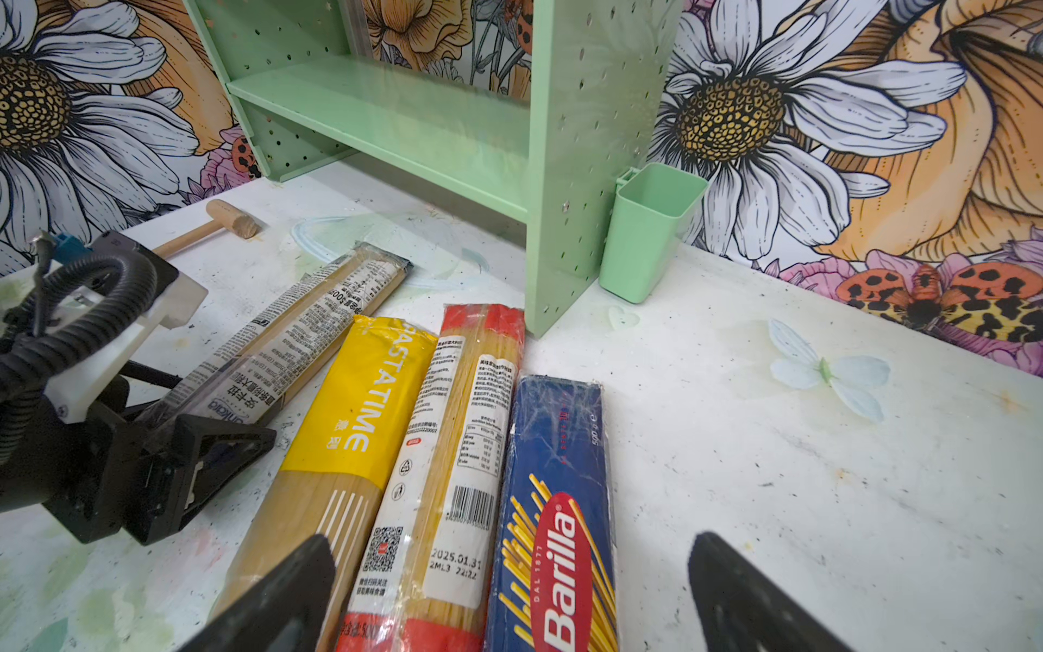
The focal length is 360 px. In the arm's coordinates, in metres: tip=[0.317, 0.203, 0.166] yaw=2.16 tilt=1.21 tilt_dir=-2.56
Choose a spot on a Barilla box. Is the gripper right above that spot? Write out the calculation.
Barilla box: pixel (552, 596)
Going straight down, the gripper lands at: (507, 627)
Offset right in the image: about 0.023 m
Offset up in the image: about 0.011 m
Image right, in the arm's axes = (cos(yaw), sin(yaw)) = (cos(2.16), sin(2.16)) = (-0.556, 0.831)
Image up, in the arm's axes = (-sin(yaw), cos(yaw)) = (-0.831, -0.556)
Move = offset right * image right + offset up * image up = 0.023 * (-0.556, 0.831) + 0.011 * (-0.831, -0.556) = (-0.022, 0.013) m
Goal = tip + move = (0.317, 0.203) + (-0.022, 0.013) = (0.295, 0.216) m
Length of the move = sqrt((-0.022)^2 + 0.013^2) = 0.026 m
Lined up (within 0.02 m)? 0.026 >= 0.02, so no
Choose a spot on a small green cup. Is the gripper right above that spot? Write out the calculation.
Small green cup: pixel (660, 191)
Going straight down, the gripper lands at: (507, 627)
Offset right in the image: about 0.162 m
Offset up in the image: about 0.337 m
Image right, in the arm's axes = (cos(yaw), sin(yaw)) = (cos(2.16), sin(2.16)) = (-0.556, 0.831)
Image up, in the arm's axes = (-sin(yaw), cos(yaw)) = (-0.831, -0.556)
Move = offset right * image right + offset up * image up = 0.162 * (-0.556, 0.831) + 0.337 * (-0.831, -0.556) = (-0.370, -0.053) m
Goal = tip + move = (0.317, 0.203) + (-0.370, -0.053) = (-0.053, 0.150) m
Length of the move = sqrt((-0.370)^2 + (-0.053)^2) = 0.374 m
Lined up (within 0.02 m)? 0.374 >= 0.02, so no
